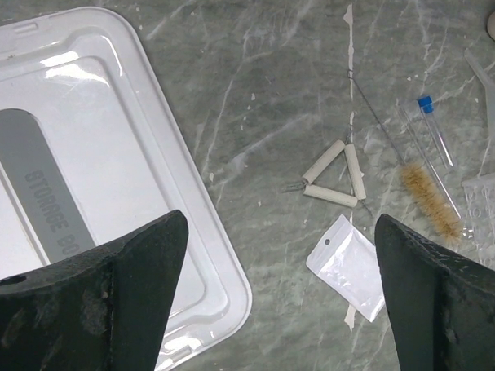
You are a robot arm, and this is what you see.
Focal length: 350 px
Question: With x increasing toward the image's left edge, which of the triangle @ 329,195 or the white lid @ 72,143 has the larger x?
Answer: The white lid.

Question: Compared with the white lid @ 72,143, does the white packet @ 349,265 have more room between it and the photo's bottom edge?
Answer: No.

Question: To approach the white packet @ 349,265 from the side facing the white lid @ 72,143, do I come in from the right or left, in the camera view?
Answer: Left.

